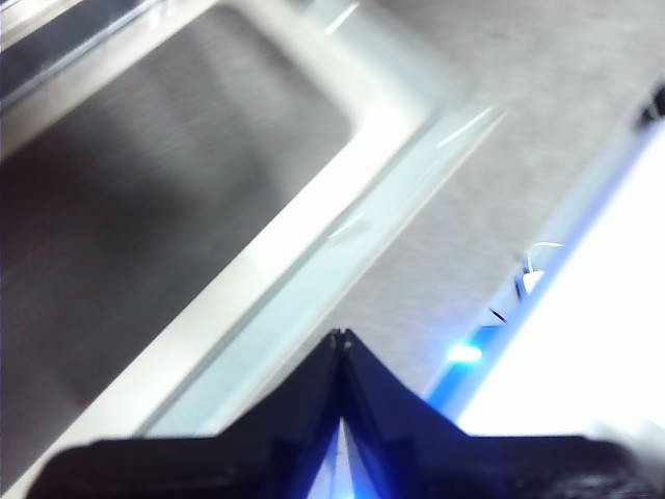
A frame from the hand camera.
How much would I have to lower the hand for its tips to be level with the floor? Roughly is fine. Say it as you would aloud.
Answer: Fifteen centimetres
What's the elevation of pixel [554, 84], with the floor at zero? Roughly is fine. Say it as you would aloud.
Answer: Zero centimetres
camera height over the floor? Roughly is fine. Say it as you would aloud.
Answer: Twenty-six centimetres
